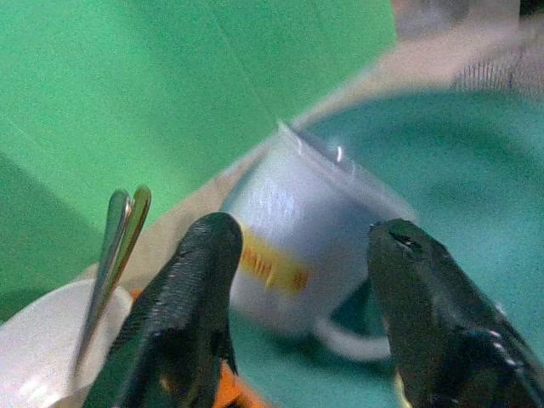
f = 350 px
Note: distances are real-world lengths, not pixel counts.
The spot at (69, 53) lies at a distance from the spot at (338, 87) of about 0.242 m.
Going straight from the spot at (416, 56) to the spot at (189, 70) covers 0.213 m.
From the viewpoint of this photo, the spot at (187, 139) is 0.321 m away.
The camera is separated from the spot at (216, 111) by 0.319 m.
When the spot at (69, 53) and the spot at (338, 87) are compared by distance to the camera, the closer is the spot at (69, 53).
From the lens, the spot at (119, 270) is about 0.198 m away.
